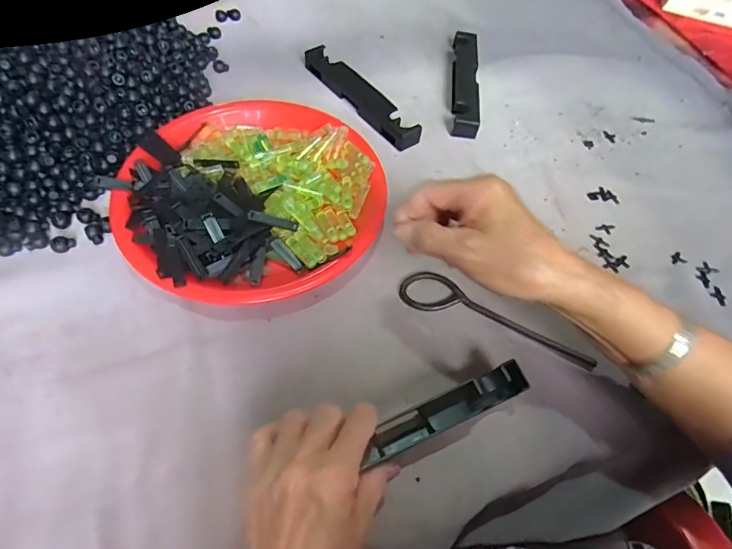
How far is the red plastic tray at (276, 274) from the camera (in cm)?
45.1
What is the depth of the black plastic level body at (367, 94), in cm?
55.4
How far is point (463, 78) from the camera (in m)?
0.562
